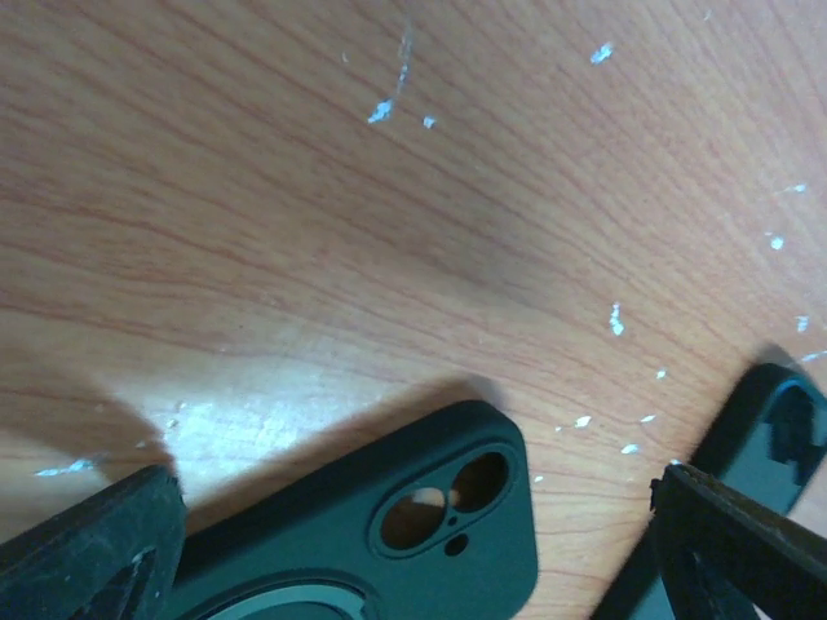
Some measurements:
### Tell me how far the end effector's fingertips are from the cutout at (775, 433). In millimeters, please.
163 mm.

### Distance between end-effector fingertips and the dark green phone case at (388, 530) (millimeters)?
24 mm.

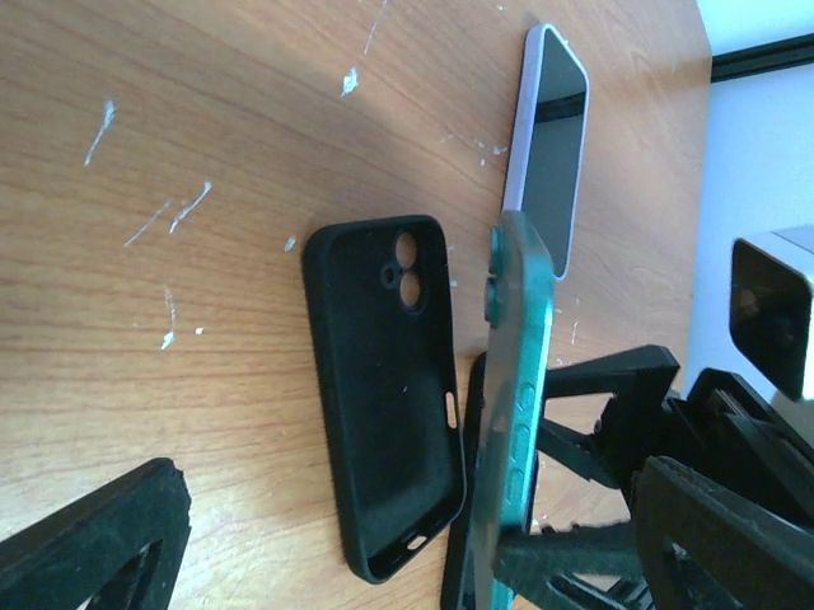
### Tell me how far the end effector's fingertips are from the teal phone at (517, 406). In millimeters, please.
40 mm.

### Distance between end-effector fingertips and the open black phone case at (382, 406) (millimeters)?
120 mm.

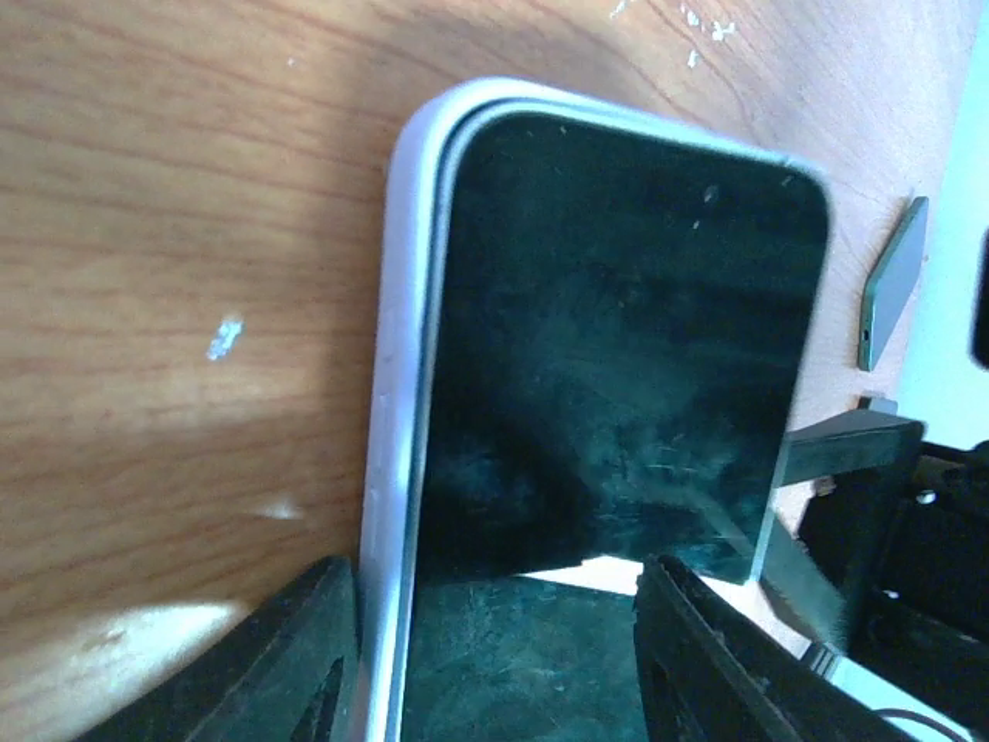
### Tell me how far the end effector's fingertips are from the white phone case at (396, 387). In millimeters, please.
37 mm.

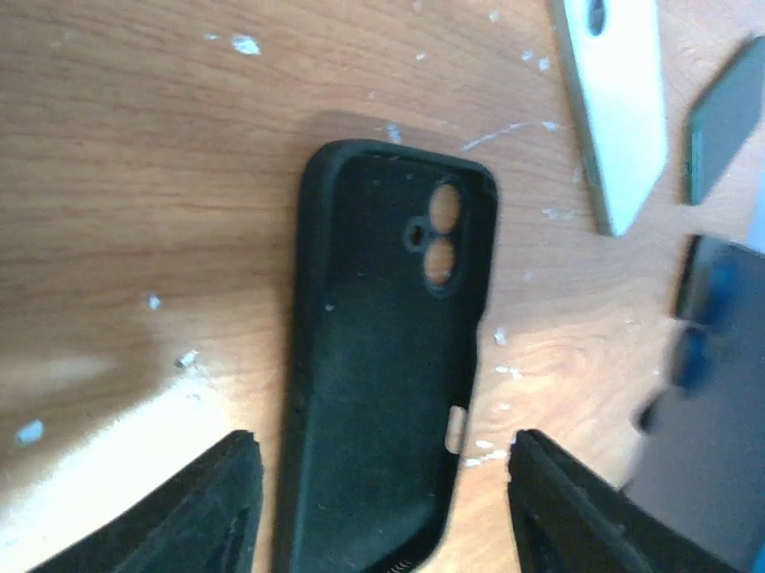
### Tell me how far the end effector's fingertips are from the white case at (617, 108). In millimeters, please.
201 mm.

